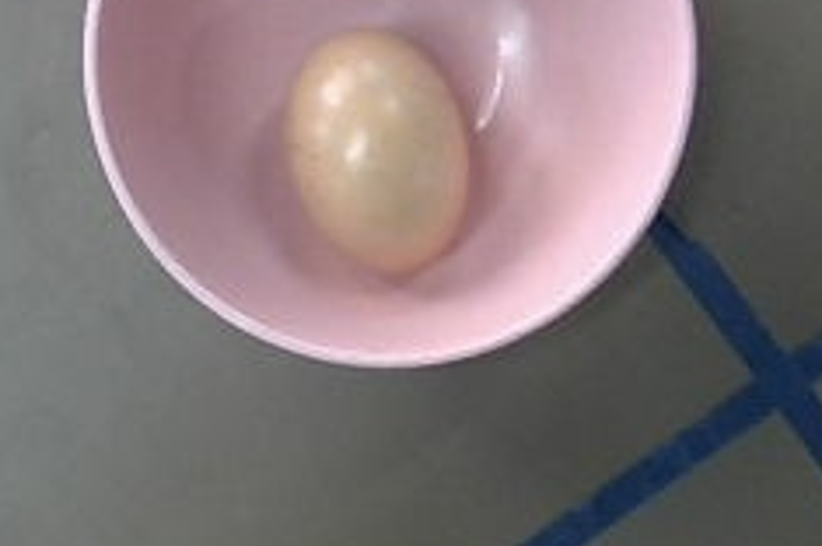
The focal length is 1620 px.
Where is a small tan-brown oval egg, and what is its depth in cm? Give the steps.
Location: (376, 124)
Edges: (377, 33), (377, 271)
Size in the image = 271 - 33 = 238 px
Actual size: about 5.6 cm
Depth = focal length * actual size / size in the image = 1620 * 5.6 / 238 = 38.1 cm
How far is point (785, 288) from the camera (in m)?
0.413
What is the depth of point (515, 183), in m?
0.400
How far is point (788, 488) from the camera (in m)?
0.420
